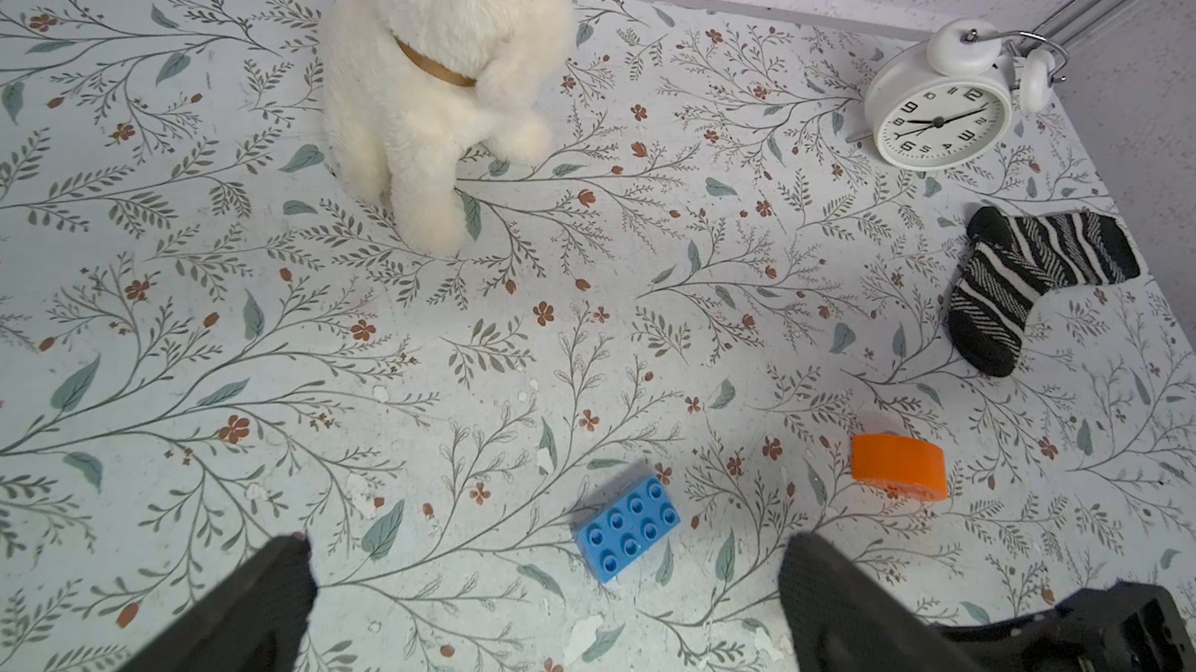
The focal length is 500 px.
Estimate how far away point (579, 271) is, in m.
0.38
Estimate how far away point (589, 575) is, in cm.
31.4
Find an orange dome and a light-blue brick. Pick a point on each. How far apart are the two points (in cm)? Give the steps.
Orange dome: at (897, 466), depth ≈ 36.7 cm
Light-blue brick: at (628, 526), depth ≈ 31.7 cm
Gap in the image plane ≈ 20.7 cm
Depth gap = 36.7 - 31.7 = 5.0 cm
Straight-line distance = √(gap in the image plane² + depth gap²) = √(20.7² + 5.0²) = 21.3 cm
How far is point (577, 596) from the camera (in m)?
0.31
